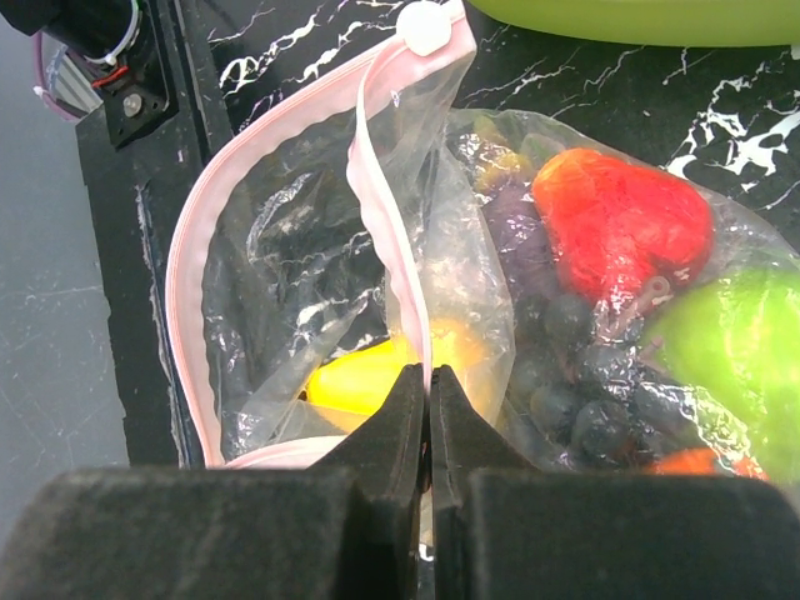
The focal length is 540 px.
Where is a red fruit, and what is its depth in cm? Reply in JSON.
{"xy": [626, 218], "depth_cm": 19.3}
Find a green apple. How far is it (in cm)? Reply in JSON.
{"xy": [748, 340], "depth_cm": 16.5}
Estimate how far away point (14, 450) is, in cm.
44.3
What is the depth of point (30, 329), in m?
0.458
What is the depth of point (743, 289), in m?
0.173
